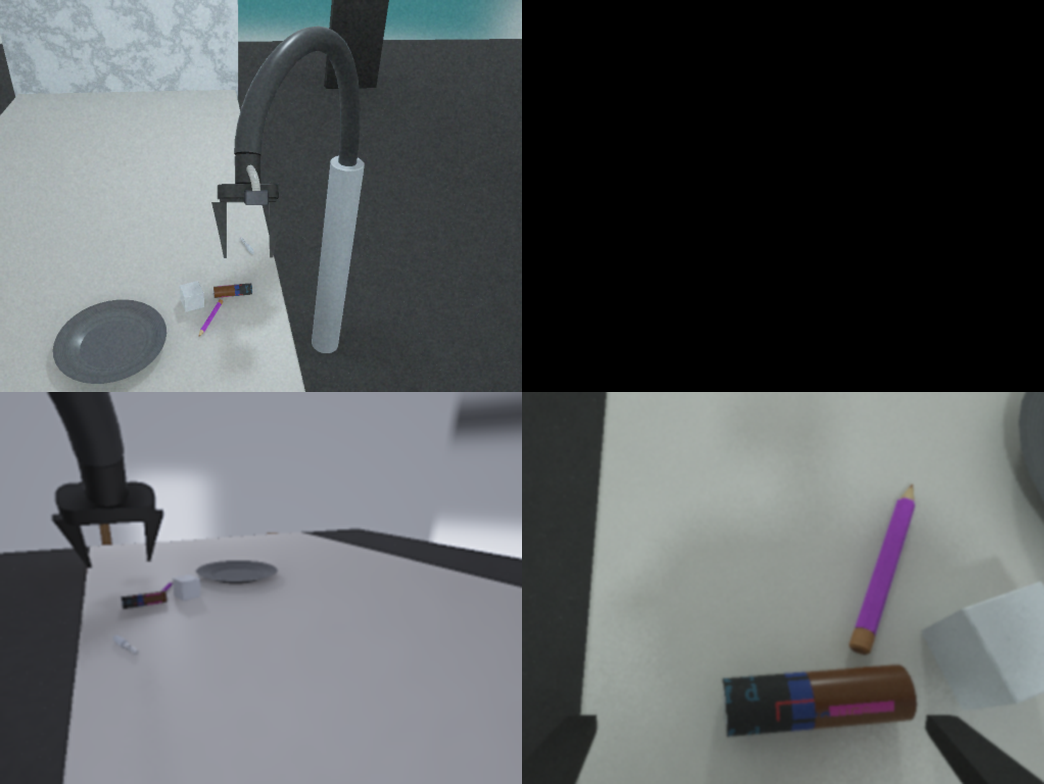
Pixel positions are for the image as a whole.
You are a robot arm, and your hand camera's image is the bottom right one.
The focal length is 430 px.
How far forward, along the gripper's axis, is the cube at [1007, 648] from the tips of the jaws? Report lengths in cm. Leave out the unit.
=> 5.0
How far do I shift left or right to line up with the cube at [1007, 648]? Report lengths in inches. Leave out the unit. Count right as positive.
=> +3.6
